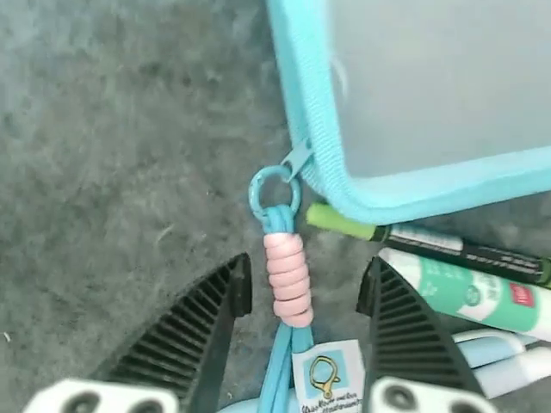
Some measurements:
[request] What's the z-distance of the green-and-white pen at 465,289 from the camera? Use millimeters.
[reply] approx. 154 millimeters
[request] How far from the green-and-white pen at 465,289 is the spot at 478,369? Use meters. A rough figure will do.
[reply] approx. 0.04 meters
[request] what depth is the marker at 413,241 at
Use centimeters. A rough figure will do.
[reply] approx. 16 centimeters
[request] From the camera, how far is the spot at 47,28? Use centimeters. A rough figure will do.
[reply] approx. 15 centimeters
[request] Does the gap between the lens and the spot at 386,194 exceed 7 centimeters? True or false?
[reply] true
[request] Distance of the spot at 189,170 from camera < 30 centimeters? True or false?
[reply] true
